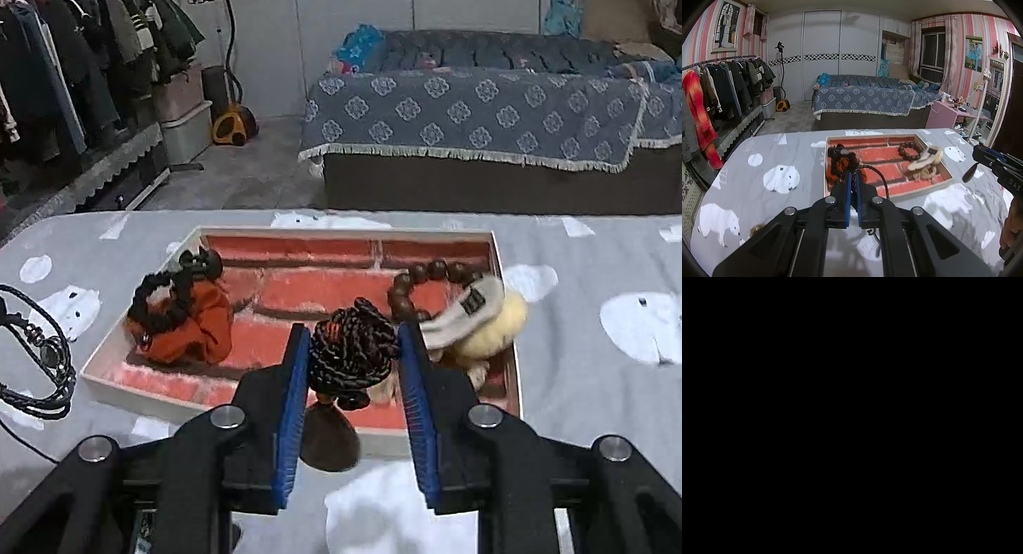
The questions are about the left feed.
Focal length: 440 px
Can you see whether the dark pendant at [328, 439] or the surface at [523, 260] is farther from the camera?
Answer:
The surface at [523, 260]
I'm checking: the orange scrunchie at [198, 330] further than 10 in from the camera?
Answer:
Yes
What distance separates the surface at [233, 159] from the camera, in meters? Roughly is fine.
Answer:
2.81 m
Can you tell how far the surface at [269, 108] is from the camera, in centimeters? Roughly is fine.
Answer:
344 cm
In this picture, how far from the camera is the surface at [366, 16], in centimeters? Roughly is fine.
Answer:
291 cm
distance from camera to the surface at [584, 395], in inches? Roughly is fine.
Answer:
11 in
